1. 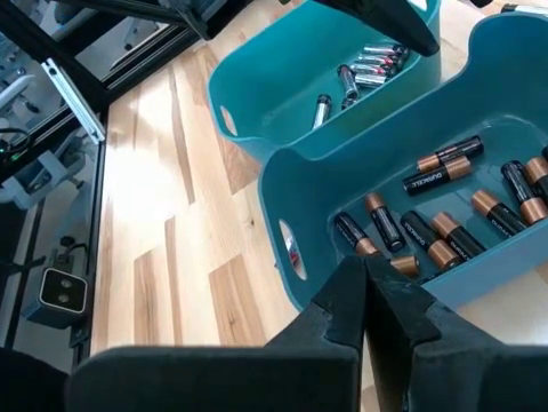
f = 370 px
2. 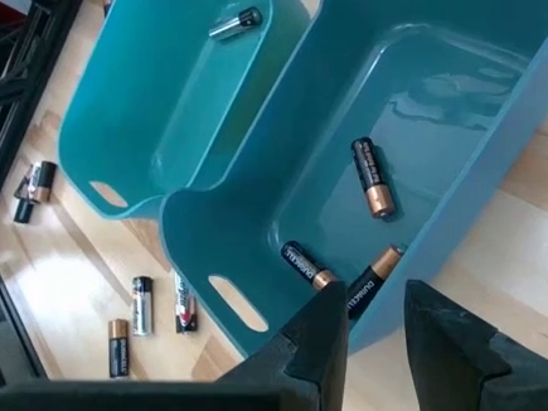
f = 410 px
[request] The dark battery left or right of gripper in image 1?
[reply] right
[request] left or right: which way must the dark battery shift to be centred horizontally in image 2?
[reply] left
